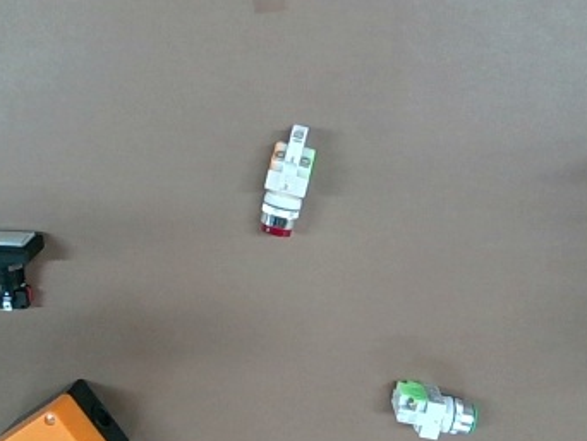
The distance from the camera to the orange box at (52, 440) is 0.485 metres.
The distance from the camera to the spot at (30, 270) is 0.532 metres.
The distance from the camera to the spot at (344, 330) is 0.532 metres.
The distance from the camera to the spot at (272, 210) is 0.486 metres.
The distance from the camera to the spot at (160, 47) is 0.498 metres.
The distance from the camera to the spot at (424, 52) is 0.492 metres.
